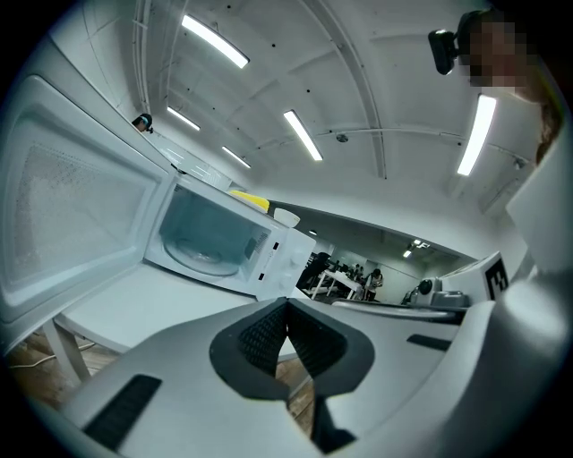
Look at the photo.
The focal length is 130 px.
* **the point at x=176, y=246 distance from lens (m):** 0.35
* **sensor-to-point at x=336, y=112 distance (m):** 2.11
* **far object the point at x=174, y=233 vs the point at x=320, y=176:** point at x=320, y=176
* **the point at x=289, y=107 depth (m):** 2.44
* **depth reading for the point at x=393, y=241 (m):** 4.08
